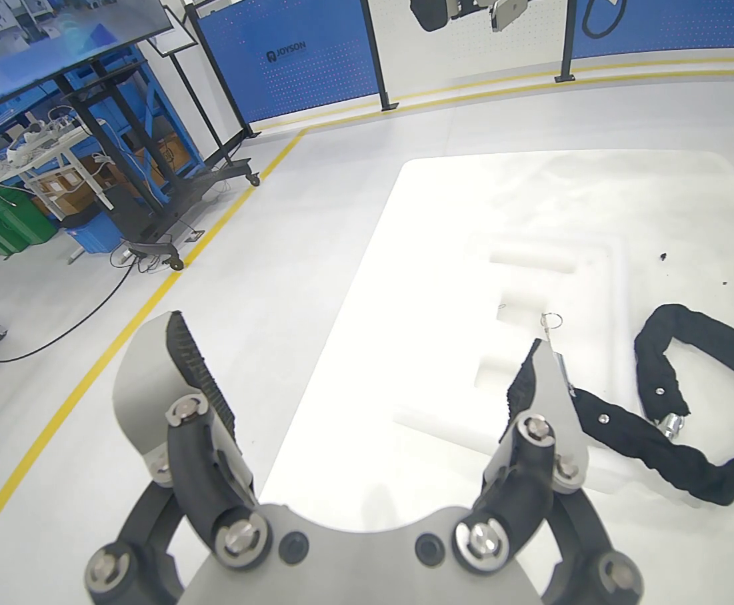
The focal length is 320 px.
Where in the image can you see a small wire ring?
(551, 320)

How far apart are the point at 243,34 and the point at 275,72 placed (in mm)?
386

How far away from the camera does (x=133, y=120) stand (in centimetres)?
196.6

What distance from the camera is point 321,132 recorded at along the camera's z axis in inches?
120.74

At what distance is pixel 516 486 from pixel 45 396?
82.31 inches

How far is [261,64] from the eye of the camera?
3.039 meters

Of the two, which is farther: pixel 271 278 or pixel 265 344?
pixel 271 278

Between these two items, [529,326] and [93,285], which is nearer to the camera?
[529,326]

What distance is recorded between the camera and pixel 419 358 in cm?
33.9

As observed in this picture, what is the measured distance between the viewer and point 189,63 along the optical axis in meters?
2.880

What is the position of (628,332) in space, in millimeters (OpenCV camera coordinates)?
(255, 29, 302)

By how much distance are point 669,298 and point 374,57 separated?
10.535 feet

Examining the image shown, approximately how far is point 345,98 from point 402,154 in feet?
4.312

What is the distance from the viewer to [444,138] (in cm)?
228.7

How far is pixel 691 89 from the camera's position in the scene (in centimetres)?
199.4

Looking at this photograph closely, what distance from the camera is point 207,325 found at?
4.819ft

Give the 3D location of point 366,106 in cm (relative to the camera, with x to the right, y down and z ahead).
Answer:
(-0.7, -187.4, 313.5)

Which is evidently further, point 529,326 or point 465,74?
point 465,74
